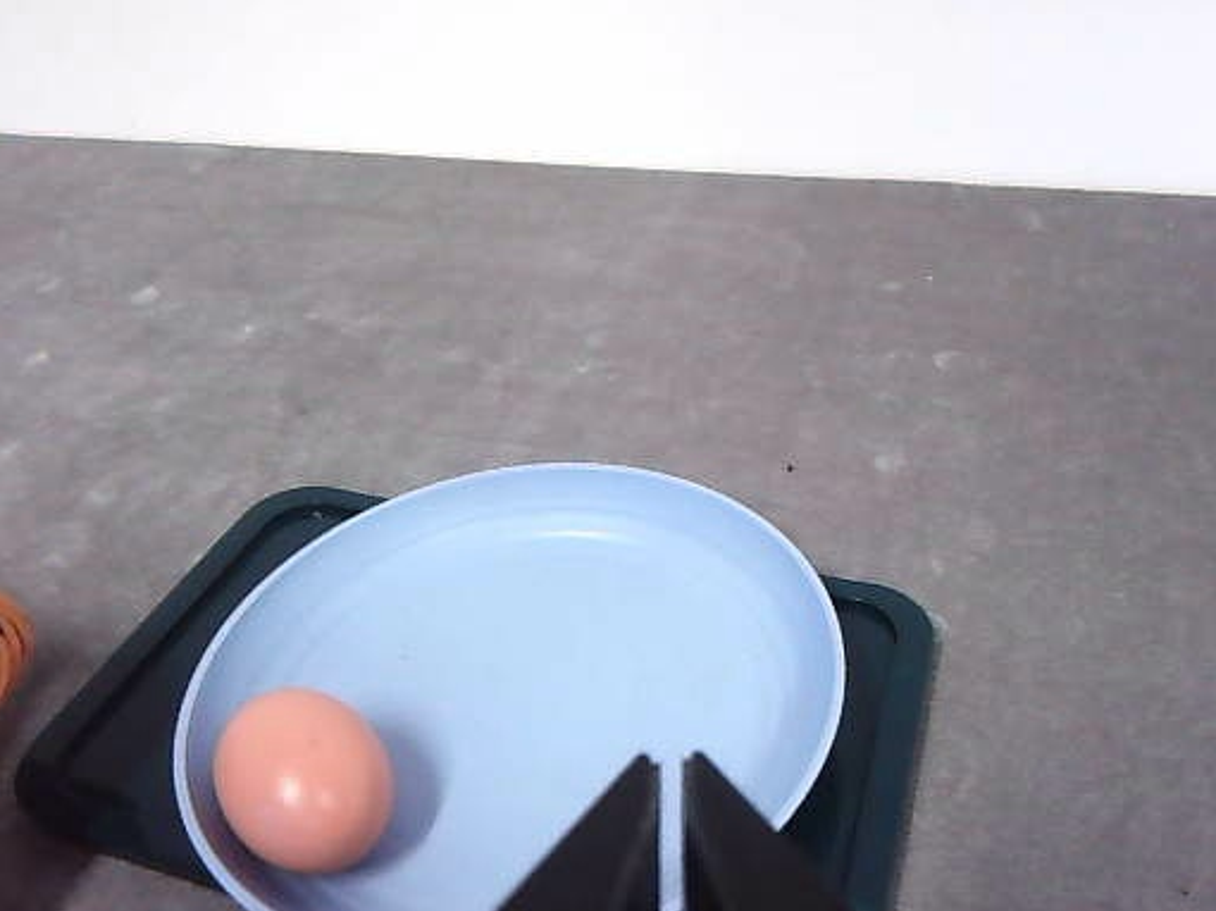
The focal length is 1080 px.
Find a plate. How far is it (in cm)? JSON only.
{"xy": [597, 578], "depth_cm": 38.4}
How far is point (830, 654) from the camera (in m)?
0.323
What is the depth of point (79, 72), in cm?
74.8
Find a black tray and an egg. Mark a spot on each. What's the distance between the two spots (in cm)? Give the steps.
Black tray: at (885, 676), depth: about 35.3 cm
Egg: at (304, 778), depth: about 28.9 cm
Offset in the image plane: about 17.0 cm
Depth offset = 35.3 - 28.9 = 6.4 cm
Distance = sqrt(offset in the image plane^2 + depth offset^2) = sqrt(17.0^2 + 6.4^2) = 18.2 cm
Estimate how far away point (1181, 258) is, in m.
0.567
